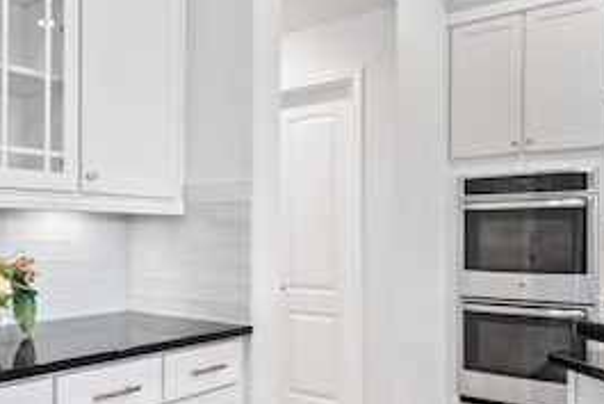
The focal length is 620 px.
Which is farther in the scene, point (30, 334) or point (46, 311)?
point (46, 311)

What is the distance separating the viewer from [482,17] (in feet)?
12.1

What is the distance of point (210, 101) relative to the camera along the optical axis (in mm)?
2267

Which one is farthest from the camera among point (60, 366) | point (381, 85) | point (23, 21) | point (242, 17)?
point (381, 85)

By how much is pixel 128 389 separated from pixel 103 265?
2.54ft

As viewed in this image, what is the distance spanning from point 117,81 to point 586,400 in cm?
166

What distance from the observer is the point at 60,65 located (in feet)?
6.26

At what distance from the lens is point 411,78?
3376 millimetres

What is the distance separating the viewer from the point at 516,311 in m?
3.48

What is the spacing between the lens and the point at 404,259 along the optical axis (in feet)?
10.8

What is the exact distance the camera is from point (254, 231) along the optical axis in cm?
215

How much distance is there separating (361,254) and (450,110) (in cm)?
103

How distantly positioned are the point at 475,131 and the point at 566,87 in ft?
1.57

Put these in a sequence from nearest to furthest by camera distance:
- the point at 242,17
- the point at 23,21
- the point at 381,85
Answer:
the point at 23,21 → the point at 242,17 → the point at 381,85

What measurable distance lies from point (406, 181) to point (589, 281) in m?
1.00

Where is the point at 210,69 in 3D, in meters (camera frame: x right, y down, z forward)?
(-0.35, -0.49, 2.27)

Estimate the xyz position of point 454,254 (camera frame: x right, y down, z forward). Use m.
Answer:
(0.82, 0.30, 3.69)

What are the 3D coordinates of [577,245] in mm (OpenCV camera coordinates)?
(1326, 219, 3364)

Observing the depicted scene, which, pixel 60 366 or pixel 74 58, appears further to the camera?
pixel 74 58

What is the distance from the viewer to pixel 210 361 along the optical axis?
200 cm

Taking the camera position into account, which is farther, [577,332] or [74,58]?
[74,58]

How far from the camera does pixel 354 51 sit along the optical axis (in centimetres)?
343

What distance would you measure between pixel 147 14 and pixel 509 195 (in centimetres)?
222
